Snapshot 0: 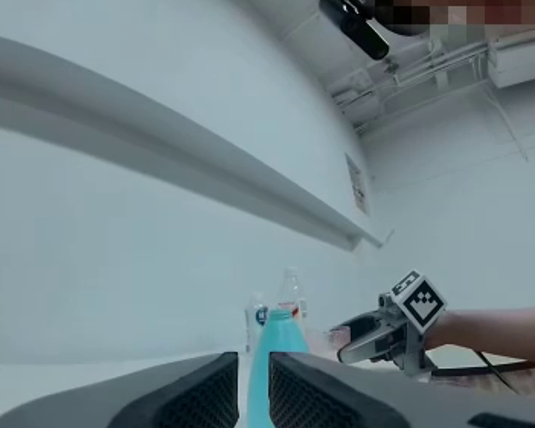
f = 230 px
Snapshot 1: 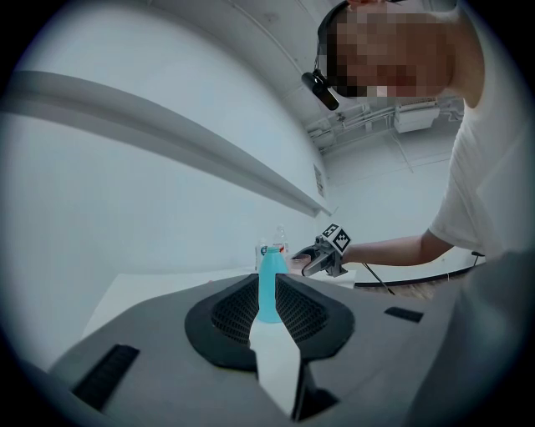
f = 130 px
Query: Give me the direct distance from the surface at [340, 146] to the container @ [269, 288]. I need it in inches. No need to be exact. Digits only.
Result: 134
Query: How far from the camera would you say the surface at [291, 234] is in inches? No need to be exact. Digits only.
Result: 53
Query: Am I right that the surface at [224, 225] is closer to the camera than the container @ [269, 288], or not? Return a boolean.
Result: False
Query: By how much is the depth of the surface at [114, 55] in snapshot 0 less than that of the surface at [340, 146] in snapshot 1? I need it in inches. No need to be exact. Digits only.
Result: 80
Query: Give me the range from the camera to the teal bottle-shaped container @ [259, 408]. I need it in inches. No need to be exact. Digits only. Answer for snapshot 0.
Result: 7
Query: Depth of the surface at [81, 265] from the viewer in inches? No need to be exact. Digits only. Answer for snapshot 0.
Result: 19
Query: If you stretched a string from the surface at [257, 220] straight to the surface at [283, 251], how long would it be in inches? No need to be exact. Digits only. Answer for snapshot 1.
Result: 20
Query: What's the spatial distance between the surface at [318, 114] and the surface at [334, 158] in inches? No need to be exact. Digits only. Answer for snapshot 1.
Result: 45
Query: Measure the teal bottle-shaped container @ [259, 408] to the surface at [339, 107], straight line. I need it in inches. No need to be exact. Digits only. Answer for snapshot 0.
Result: 117
